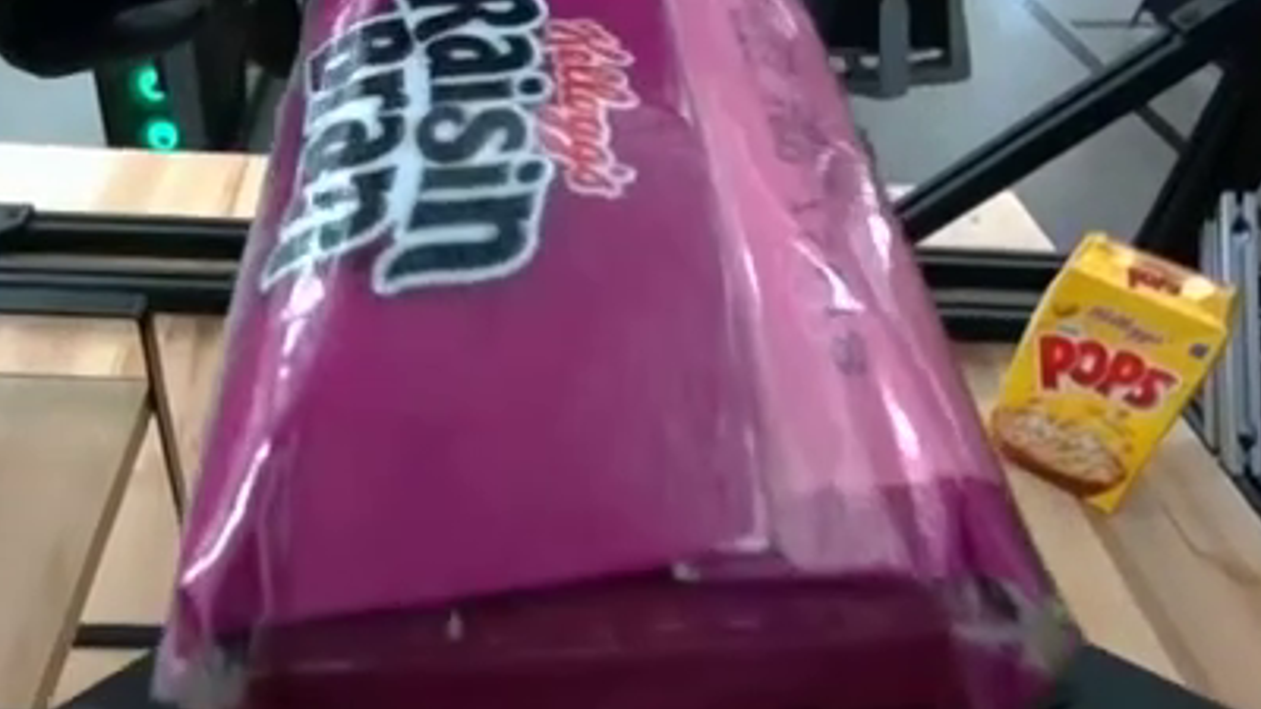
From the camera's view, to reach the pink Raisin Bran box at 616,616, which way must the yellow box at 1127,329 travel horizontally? Left.
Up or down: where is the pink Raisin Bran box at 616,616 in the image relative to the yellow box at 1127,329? Down.
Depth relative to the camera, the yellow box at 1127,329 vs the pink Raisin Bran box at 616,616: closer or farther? Farther.
